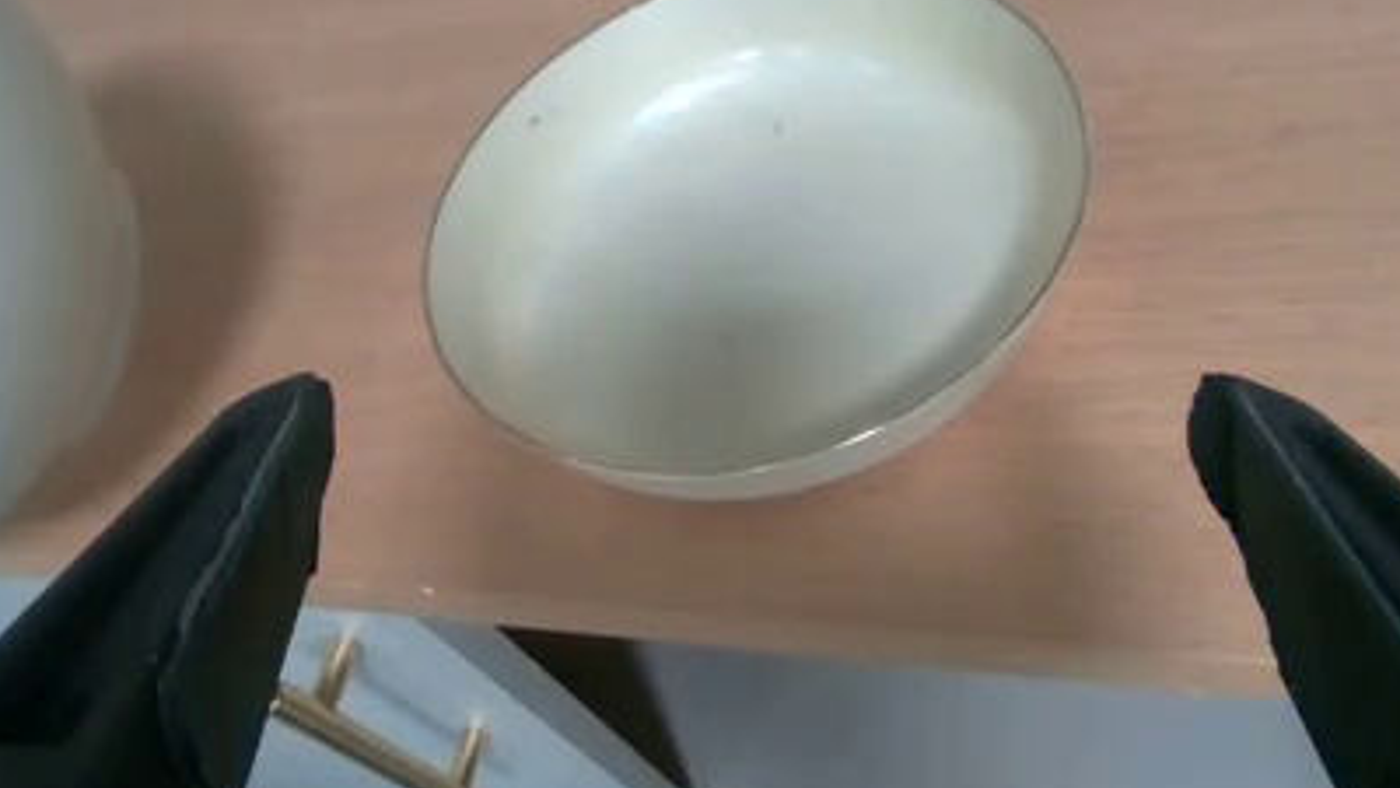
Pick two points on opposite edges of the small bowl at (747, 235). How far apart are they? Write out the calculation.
Physical span: about 14.9 cm
Edges: (434, 340), (1081, 124)
Span in the image = sqrt((1081 - 434)^2 + (340 - 124)^2) = 682 px
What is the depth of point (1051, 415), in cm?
23.4
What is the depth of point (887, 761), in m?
0.576
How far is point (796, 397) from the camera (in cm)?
25.4
